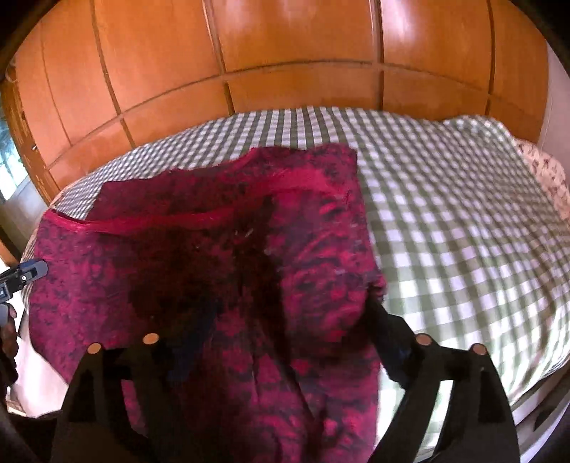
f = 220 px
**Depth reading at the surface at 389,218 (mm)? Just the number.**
225

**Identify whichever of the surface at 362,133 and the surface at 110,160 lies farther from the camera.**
surface at 110,160

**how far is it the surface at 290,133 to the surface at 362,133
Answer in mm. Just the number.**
145

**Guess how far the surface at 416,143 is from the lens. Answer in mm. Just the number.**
347

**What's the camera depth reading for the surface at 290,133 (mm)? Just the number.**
407

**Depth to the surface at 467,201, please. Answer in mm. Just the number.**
227

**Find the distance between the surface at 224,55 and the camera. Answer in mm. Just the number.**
394

